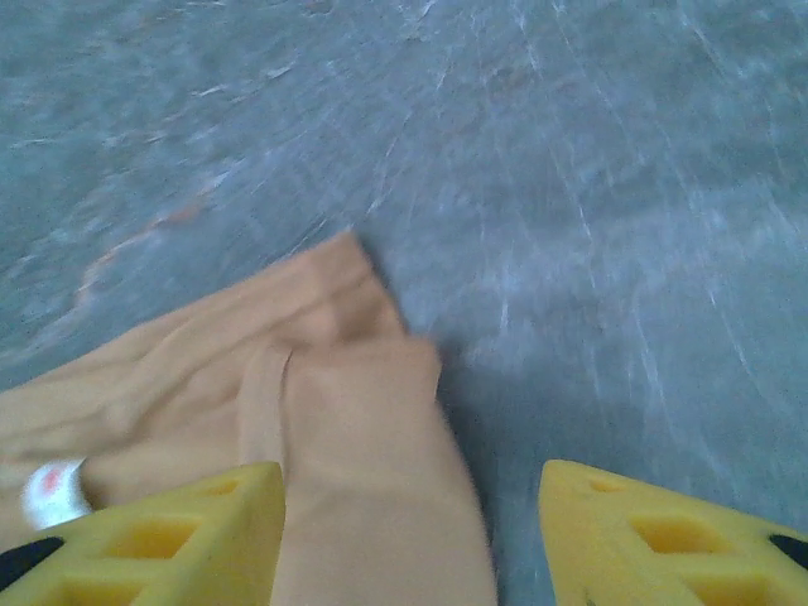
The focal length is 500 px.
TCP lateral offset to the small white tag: Left: 12.6 cm.
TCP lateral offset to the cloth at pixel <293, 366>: Left: 3.5 cm.
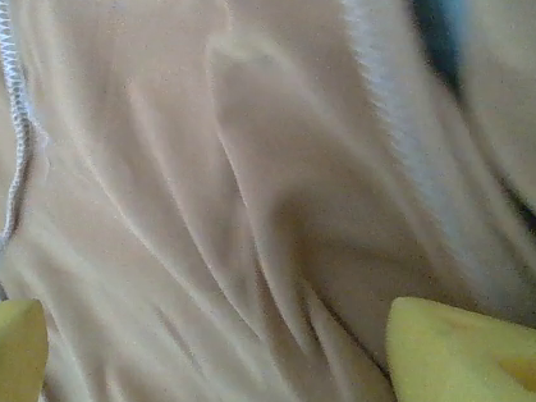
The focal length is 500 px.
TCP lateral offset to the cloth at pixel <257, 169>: Right: 0.9 cm.
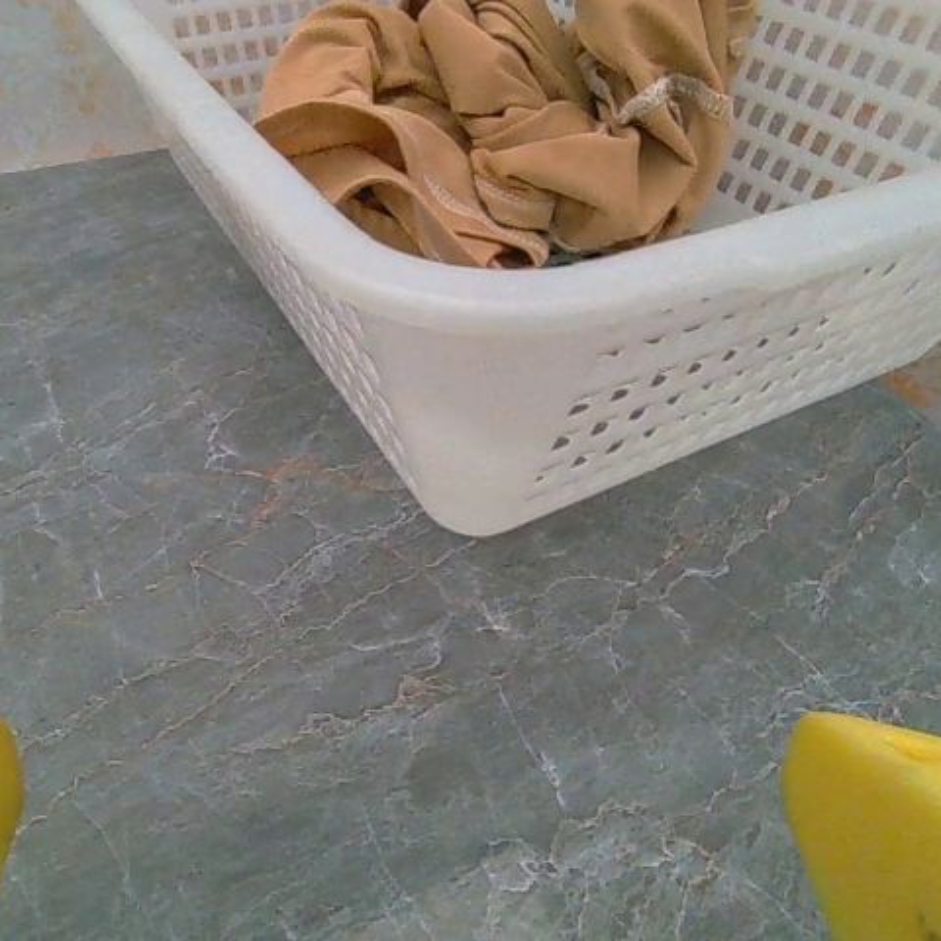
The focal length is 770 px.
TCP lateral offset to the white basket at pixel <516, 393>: Right: 2.2 cm.
